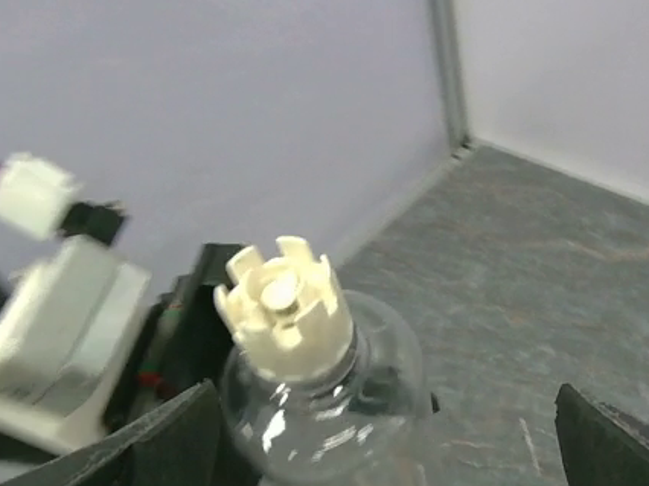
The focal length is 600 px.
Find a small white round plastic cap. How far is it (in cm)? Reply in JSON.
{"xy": [284, 313], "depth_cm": 15.3}
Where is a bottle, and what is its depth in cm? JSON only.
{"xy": [325, 389], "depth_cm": 16.7}
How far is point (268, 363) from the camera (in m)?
0.16
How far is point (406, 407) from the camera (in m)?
0.18
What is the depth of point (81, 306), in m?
0.15
